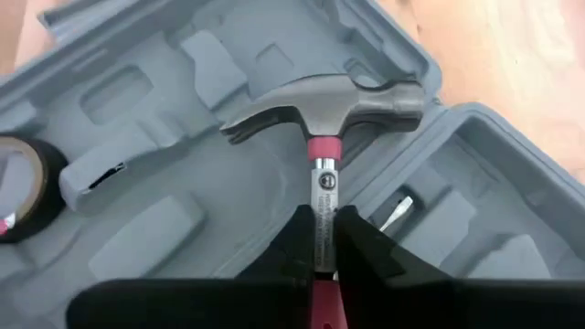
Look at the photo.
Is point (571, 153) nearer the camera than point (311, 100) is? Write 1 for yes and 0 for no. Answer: 0
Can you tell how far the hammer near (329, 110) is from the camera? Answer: 4.0 in
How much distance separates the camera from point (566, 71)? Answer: 6.5 in
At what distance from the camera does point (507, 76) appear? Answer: 6.5 in
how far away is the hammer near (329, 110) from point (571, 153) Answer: 5.6 in
